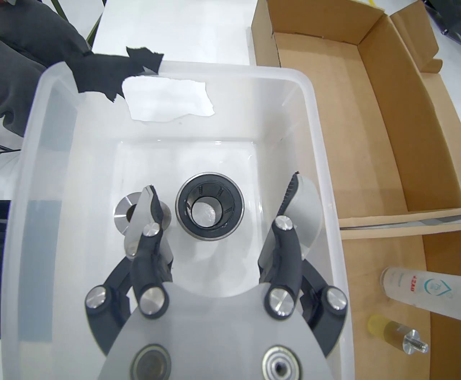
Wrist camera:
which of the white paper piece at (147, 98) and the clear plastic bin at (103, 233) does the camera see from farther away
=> The clear plastic bin, I'd say.
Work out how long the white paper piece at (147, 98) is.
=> Best guess, 7.1 cm.
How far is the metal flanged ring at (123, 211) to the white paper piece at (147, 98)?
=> Around 9.7 cm, point to point.
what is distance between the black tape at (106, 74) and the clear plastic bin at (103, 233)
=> It's about 14.9 cm.
